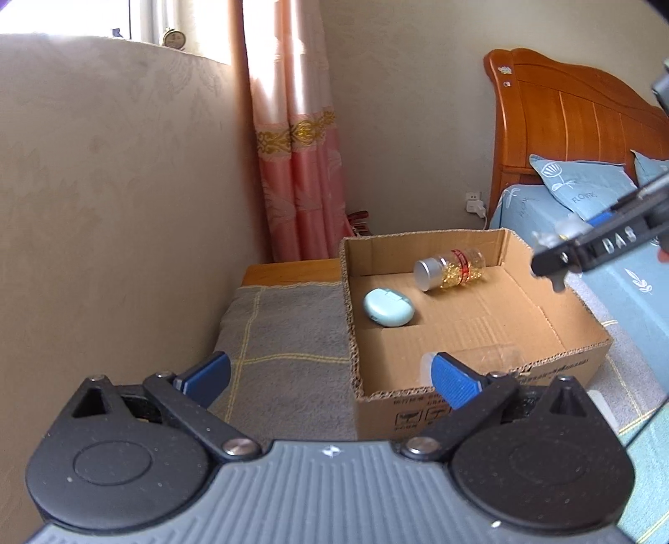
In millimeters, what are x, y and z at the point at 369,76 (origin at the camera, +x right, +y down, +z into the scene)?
(156, -830, 1068)

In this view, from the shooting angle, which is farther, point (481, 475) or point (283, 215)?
point (283, 215)

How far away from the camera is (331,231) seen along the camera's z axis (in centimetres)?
80.1

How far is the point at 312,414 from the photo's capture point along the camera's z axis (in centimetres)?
27.0

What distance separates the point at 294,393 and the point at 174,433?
24.2 centimetres

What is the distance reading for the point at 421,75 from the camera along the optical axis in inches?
41.74

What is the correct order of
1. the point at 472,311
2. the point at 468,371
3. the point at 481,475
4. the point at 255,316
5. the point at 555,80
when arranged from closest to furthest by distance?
1. the point at 481,475
2. the point at 468,371
3. the point at 472,311
4. the point at 255,316
5. the point at 555,80

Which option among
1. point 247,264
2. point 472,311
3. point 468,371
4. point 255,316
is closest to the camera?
point 468,371

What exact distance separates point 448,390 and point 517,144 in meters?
1.325

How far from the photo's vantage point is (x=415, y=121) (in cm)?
117.3

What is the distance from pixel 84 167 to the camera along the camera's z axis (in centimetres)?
15.9

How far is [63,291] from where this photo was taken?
5.61 inches

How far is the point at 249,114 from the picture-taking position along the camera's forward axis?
63.5 cm

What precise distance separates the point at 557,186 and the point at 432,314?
1.054 meters

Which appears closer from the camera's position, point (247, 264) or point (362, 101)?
point (247, 264)

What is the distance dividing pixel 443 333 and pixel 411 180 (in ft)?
3.760

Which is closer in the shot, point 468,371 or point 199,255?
point 468,371

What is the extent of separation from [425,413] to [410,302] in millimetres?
151

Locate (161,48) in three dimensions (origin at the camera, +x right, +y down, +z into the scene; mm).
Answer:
(-191, -260, 237)

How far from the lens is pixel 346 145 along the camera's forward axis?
1.230 m

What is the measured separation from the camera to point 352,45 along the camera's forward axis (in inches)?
39.05

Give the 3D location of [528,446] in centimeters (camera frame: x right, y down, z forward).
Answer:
(4.2, 3.5, 5.0)

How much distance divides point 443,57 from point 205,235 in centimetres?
125.1
